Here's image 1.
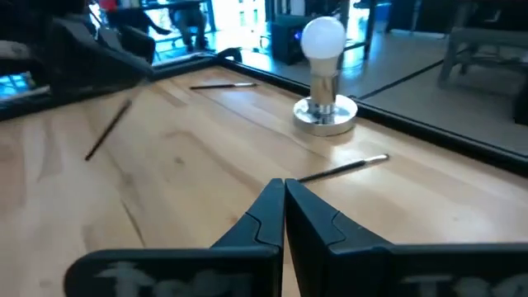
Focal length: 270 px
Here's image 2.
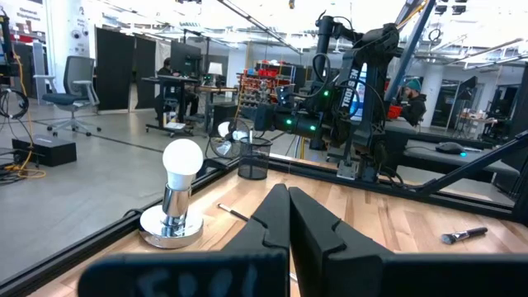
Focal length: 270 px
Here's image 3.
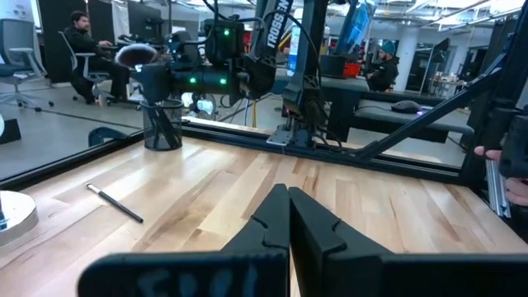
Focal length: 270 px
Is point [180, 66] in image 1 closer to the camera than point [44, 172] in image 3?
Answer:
no
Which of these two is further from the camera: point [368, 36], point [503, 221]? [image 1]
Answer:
point [368, 36]
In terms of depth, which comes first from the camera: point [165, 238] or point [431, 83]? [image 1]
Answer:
point [165, 238]
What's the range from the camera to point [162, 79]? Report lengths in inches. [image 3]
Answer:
roughly 18.4 inches
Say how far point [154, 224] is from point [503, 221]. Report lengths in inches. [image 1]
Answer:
roughly 12.8 inches
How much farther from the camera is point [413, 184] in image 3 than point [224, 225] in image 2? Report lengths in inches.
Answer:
5.7 inches
